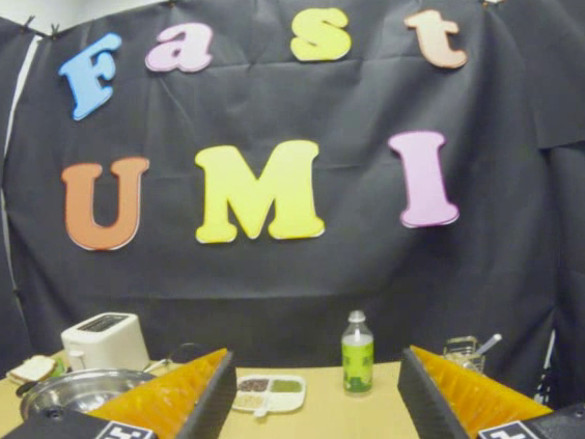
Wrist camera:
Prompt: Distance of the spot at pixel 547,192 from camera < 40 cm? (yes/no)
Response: No.

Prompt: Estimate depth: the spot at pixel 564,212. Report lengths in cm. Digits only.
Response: 75.4

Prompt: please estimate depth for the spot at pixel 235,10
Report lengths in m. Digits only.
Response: 0.997

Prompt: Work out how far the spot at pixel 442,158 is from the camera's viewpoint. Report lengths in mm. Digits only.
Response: 895

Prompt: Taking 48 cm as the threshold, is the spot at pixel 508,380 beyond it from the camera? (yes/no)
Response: Yes.

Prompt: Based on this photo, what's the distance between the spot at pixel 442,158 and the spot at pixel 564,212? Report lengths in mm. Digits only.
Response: 435

